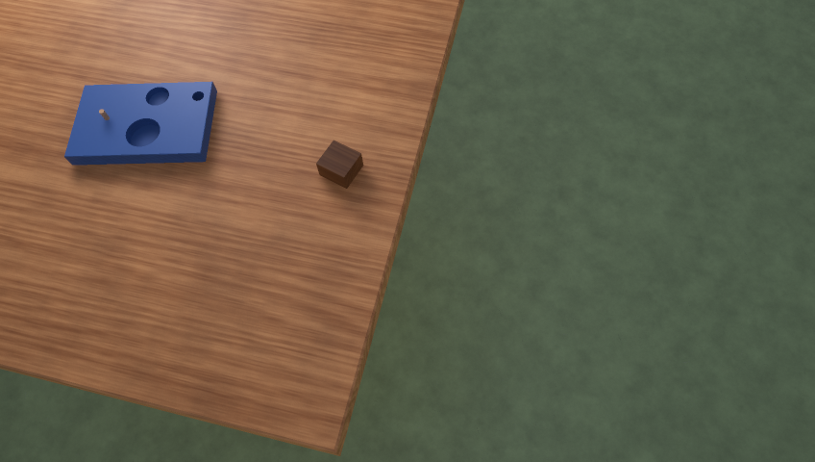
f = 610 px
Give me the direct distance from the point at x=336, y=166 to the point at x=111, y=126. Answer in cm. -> approximately 24.4 cm
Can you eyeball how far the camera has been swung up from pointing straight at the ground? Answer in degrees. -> approximately 26 deg
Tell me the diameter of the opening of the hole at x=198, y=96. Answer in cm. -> approximately 1.2 cm
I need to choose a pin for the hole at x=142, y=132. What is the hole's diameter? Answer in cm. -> approximately 3.5 cm
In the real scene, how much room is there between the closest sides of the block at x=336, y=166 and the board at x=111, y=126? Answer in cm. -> approximately 12.0 cm
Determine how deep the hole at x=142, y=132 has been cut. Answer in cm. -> approximately 1.2 cm
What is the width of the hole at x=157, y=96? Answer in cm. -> approximately 2.5 cm
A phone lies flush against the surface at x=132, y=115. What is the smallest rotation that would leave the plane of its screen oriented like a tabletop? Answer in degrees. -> approximately 1 deg
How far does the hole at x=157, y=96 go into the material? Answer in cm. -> approximately 0.8 cm
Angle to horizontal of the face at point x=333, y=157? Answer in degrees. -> approximately 0 deg
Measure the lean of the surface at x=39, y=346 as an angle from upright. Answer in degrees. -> approximately 90 deg
